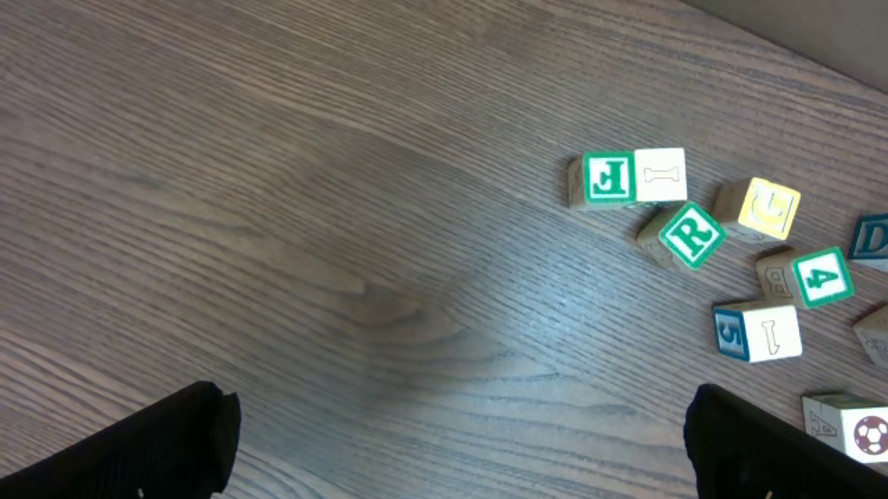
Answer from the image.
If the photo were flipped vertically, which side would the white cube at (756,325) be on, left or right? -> right
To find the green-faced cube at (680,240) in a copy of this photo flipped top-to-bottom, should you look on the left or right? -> right
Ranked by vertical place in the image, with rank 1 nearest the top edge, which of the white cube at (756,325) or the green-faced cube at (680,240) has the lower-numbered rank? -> the green-faced cube
